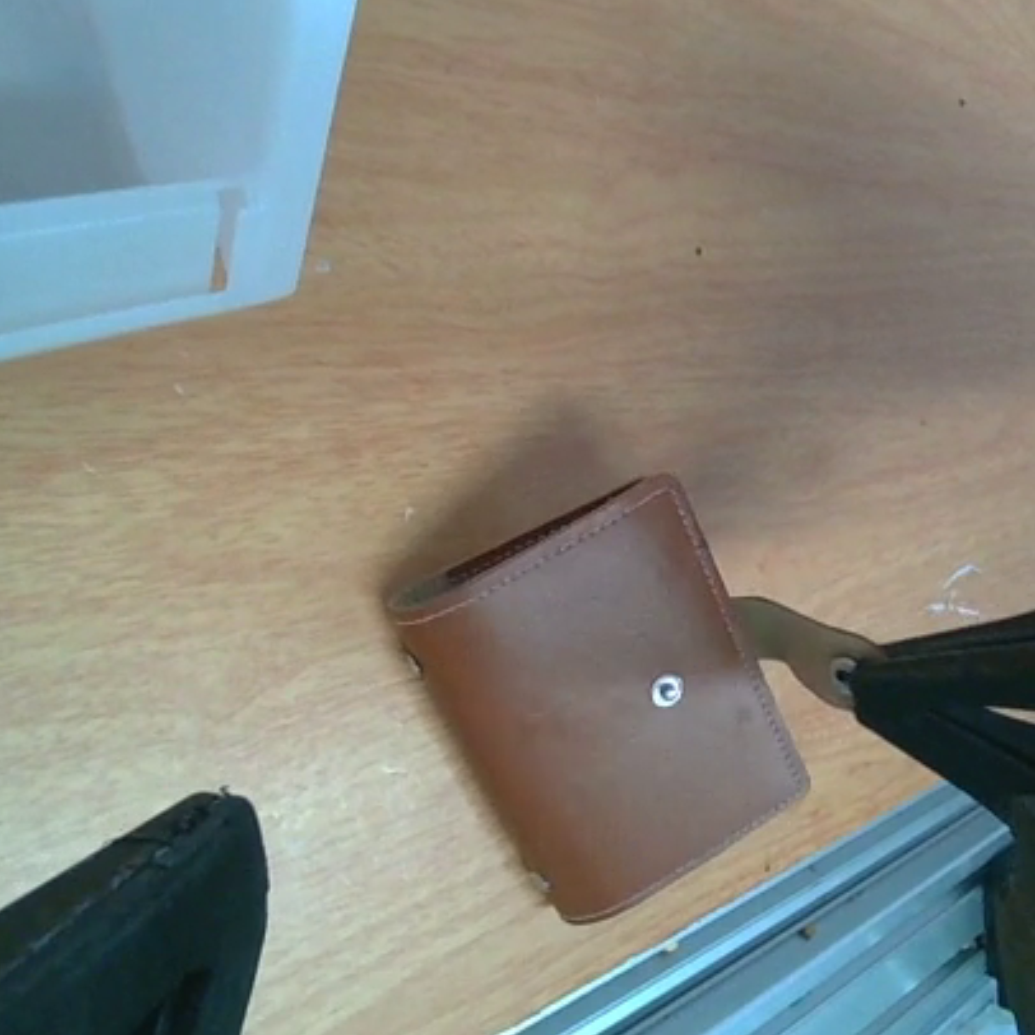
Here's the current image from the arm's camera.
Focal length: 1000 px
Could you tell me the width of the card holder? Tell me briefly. Roughly 3.0in.
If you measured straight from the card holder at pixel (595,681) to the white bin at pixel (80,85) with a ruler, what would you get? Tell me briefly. Straight line: 6.6in.
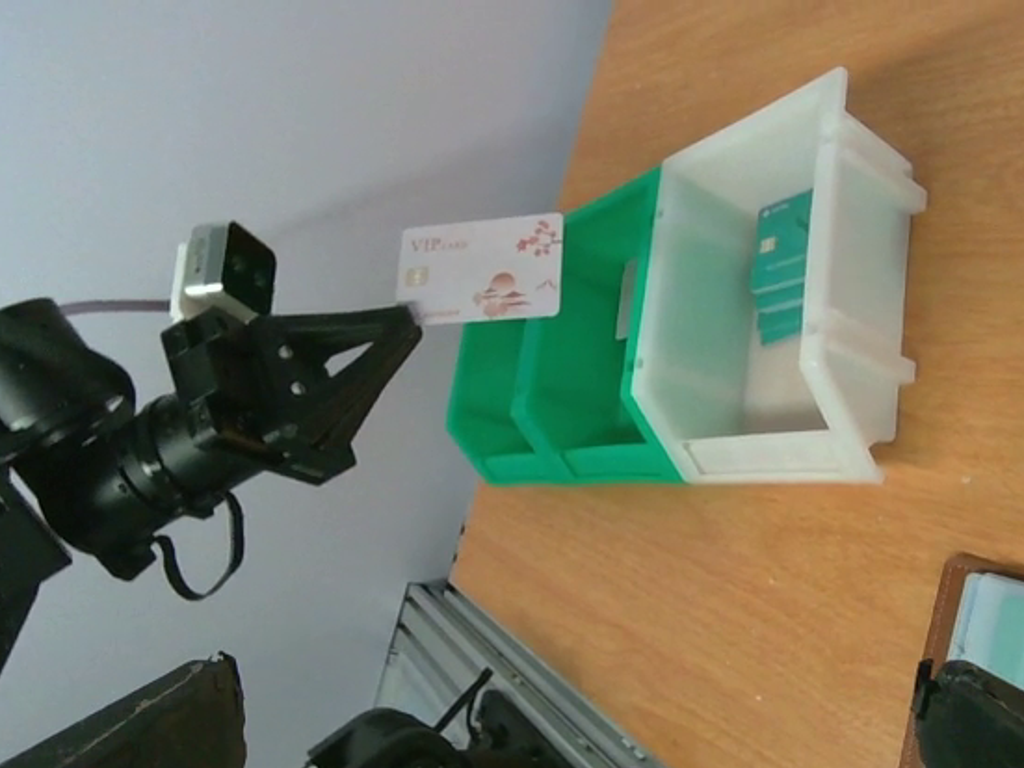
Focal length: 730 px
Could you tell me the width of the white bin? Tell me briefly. Roughly 5.1in.
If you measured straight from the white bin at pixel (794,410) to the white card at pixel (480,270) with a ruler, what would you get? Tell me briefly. Straight line: 7.3in.
